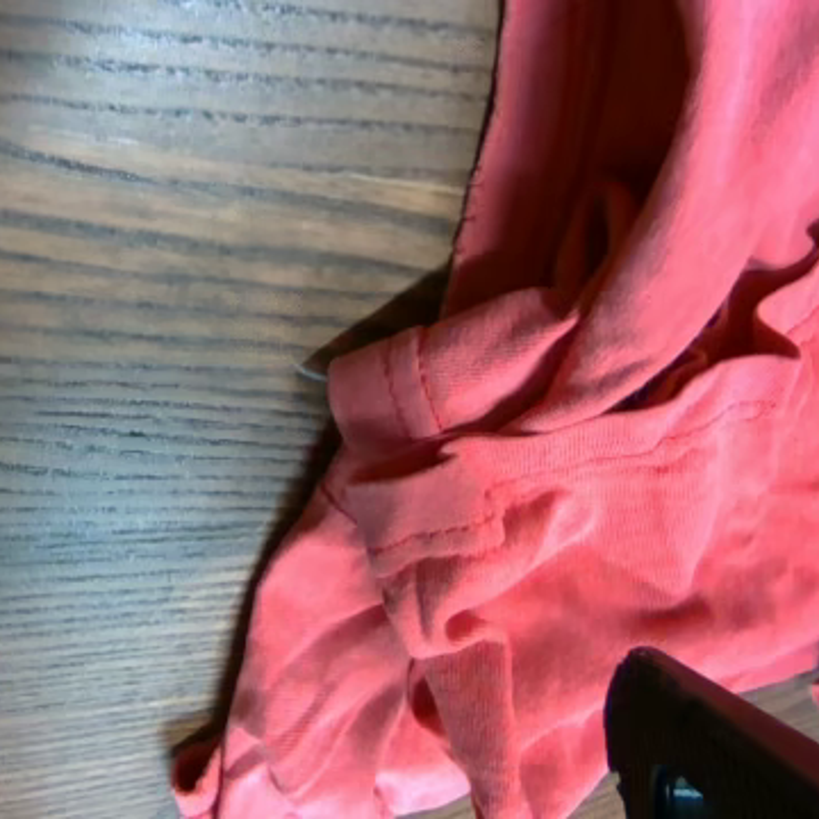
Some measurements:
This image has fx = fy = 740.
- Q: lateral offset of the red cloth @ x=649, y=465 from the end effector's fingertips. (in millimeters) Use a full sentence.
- The TCP must translate sideways to align with the red cloth @ x=649, y=465, by 67 mm right.
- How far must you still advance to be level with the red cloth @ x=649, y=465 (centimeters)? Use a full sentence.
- Along the gripper's pointing direction, the red cloth @ x=649, y=465 lies ahead of the fingertips by 5.3 cm.
